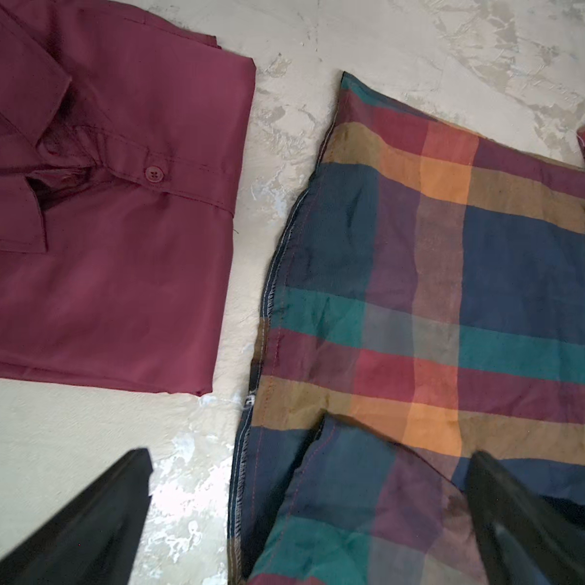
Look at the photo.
The approach depth from the fingertips to the maroon shirt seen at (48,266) is about 14.4 centimetres.
Lining my fingers up with the maroon shirt takes a sideways move of 17.3 centimetres left.
